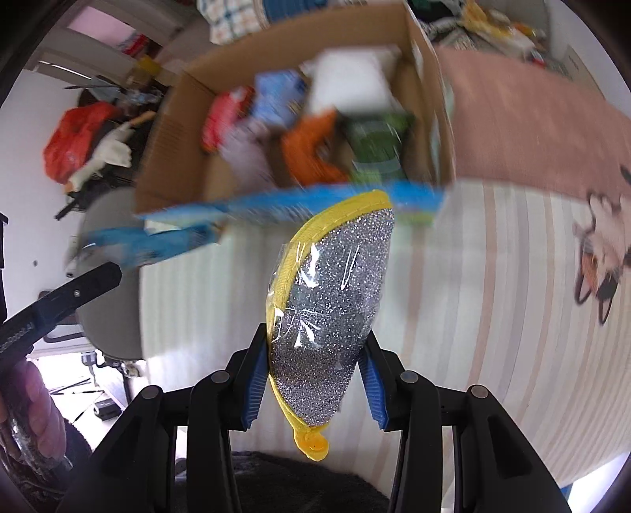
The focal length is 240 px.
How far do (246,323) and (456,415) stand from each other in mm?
267

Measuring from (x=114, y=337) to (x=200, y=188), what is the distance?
338mm

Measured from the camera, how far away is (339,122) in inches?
8.50

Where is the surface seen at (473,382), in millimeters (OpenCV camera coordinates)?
(165, 118, 191)

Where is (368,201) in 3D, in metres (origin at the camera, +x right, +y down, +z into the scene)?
(0.021, -0.026, 0.091)

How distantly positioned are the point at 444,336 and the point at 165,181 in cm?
35.2

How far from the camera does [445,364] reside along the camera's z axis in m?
0.205

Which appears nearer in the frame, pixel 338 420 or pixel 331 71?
pixel 331 71

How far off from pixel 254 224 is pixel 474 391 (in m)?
0.282

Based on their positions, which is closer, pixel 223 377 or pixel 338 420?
pixel 223 377

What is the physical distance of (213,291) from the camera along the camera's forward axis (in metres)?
0.314

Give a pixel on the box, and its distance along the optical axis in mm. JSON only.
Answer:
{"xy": [189, 130], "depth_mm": 257}

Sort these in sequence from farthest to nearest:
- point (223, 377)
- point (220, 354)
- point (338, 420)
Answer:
point (220, 354) > point (338, 420) > point (223, 377)

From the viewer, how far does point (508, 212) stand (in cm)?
18.6

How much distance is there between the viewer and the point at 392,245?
233mm

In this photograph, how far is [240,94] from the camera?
26.3 centimetres

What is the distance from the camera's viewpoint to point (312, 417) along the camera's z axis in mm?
107

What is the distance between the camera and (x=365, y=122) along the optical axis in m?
0.205
